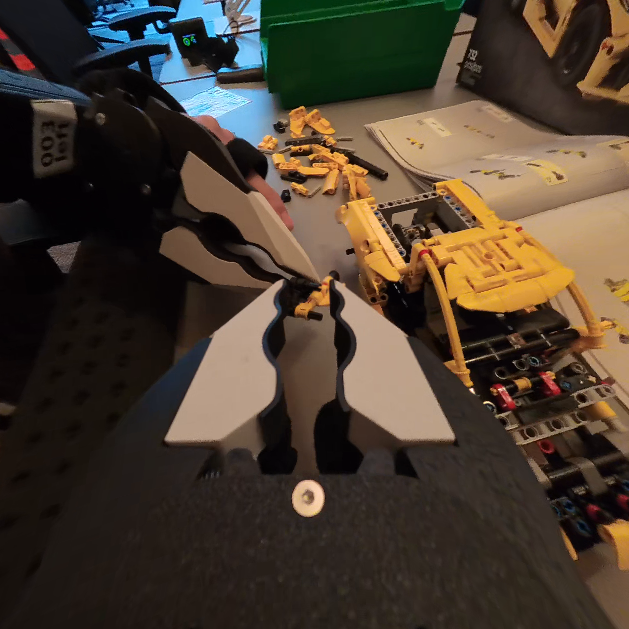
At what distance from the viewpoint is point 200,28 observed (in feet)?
2.034

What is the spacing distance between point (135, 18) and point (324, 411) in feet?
4.888

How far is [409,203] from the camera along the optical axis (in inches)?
9.08

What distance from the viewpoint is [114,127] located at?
5.84 inches

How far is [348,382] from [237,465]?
0.035 meters

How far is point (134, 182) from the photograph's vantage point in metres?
0.157

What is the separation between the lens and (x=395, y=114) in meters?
0.417

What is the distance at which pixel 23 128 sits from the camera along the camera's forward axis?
0.121 meters

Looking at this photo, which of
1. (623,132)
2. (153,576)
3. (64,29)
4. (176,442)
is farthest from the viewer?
(64,29)

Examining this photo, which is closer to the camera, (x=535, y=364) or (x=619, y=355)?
(x=535, y=364)

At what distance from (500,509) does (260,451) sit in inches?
2.16

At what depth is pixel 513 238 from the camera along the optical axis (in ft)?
0.547

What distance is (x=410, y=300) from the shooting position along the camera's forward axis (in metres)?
0.195

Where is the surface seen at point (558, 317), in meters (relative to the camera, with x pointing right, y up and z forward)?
(0.145, -0.002, 0.162)

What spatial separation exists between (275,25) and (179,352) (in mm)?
443

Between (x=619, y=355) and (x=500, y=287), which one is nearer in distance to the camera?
(x=500, y=287)

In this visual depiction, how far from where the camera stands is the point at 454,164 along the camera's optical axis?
1.022 ft

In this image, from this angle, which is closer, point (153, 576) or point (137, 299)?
point (153, 576)

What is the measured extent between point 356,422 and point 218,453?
0.111 feet

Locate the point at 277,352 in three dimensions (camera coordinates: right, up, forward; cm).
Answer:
(-1.5, -1.5, 11.0)

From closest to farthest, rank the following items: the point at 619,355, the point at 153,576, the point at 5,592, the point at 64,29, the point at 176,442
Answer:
the point at 153,576 → the point at 176,442 → the point at 5,592 → the point at 619,355 → the point at 64,29

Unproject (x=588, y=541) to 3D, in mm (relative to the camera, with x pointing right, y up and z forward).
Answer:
(132, -110, 133)

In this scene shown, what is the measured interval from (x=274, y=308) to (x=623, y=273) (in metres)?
0.274
